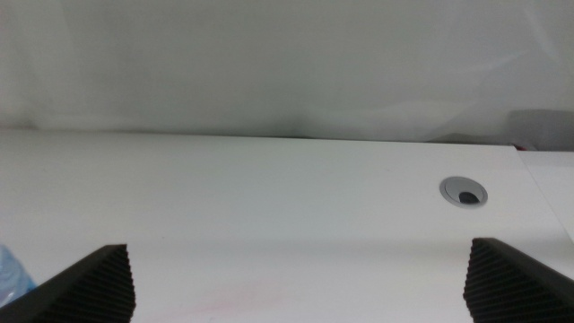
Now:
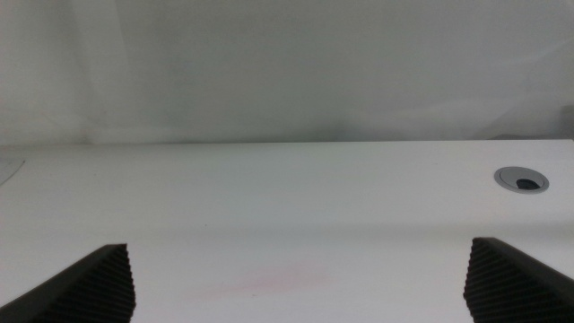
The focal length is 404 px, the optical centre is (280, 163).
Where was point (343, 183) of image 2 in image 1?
[298, 190]
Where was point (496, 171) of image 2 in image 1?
[442, 182]
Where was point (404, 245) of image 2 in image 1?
[352, 265]
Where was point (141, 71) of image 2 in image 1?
[88, 59]
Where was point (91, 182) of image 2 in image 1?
[39, 179]
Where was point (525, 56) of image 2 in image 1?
[482, 65]
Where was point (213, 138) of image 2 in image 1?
[169, 128]
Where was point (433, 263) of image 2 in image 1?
[376, 286]
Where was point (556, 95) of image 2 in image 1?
[507, 102]
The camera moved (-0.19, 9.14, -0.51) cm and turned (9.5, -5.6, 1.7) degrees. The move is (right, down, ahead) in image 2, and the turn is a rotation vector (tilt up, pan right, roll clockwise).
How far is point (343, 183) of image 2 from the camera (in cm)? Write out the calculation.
Same point in image 1: (298, 190)
Lens distortion: small
Corrected for the turn = (298, 190) rotated by (-9.5, 5.6, -1.7) degrees = (341, 258)
Parallax in y = 258 - 183 = 75 px
Pixels from centre = 258 - 163 = 95 px
Depth = (focal length * move down - pixels from centre * move ahead) / parallax = (404 * 9.14 - 95 * (-0.51)) / 75 = (3692.56 - (-48.45)) / 75 = 3741.01 / 75 = 49.9 cm
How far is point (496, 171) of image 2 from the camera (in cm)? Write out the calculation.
Same point in image 1: (442, 182)
Lens distortion: small
Corrected for the turn = (442, 182) rotated by (-9.5, 5.6, -1.7) degrees = (496, 247)
Parallax in y = 247 - 171 = 76 px
Pixels from centre = 247 - 163 = 84 px
Depth = (focal length * move down - pixels from centre * move ahead) / parallax = (404 * 9.14 - 84 * (-0.51)) / 76 = (3692.56 - (-42.84)) / 76 = 3735.4 / 76 = 49.1 cm
